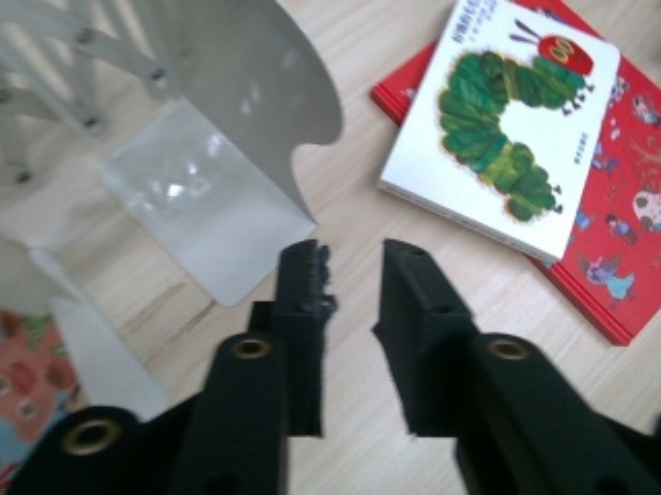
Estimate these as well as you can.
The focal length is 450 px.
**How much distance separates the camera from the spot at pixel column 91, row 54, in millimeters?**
230 mm

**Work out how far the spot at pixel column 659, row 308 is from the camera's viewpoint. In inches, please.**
12.1 in

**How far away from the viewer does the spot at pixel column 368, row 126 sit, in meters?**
0.330 m

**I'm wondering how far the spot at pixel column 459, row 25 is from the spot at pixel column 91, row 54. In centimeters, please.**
24.9 cm

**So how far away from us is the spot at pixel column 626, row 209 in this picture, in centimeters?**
32.2 cm

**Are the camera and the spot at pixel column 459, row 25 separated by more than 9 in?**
Yes

